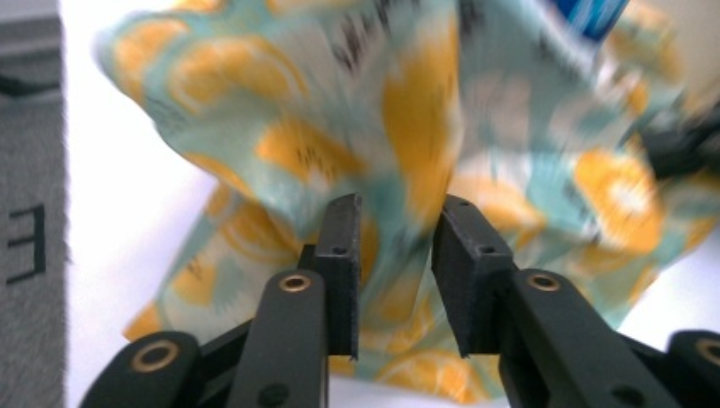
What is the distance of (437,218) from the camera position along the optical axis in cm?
9.5

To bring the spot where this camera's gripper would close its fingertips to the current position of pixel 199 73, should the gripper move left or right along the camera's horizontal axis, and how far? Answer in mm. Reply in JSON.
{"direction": "left", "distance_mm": 51}

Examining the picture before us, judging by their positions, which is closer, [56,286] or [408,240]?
[408,240]

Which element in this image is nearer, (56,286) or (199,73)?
(199,73)

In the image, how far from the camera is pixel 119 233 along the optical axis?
174 mm

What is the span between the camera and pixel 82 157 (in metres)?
0.20

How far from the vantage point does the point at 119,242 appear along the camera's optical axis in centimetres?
17.2

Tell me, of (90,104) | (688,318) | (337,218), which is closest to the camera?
(337,218)

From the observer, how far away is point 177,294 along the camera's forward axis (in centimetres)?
14.1

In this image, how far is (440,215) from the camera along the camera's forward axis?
3.75 inches

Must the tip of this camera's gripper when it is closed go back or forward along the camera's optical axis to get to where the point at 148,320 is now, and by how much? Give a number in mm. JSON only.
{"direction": "forward", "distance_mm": 26}

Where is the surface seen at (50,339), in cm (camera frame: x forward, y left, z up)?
(70.4, 59.8, -25.9)

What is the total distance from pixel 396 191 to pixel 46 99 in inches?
54.03

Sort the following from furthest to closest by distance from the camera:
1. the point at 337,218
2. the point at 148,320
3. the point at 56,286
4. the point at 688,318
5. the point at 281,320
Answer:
the point at 56,286
the point at 688,318
the point at 148,320
the point at 337,218
the point at 281,320

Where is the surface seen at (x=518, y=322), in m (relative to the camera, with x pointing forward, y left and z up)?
(0.065, -0.028, -0.021)

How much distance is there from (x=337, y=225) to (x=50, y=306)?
92.0 centimetres

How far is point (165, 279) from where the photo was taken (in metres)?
0.16

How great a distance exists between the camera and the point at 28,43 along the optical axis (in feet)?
3.89

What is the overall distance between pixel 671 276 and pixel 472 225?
6.37 inches

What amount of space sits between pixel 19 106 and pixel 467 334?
1.42 metres

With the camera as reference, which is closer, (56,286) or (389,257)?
(389,257)

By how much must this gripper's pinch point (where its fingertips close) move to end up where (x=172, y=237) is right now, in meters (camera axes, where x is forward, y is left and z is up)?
(0.063, 0.100, -0.014)

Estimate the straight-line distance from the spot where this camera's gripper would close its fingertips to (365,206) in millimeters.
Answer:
14

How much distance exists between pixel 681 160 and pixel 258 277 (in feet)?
0.68

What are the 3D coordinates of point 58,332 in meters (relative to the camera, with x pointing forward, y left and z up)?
(0.714, 0.590, -0.250)

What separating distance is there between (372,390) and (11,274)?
971 mm

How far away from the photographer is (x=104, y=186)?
0.621 feet
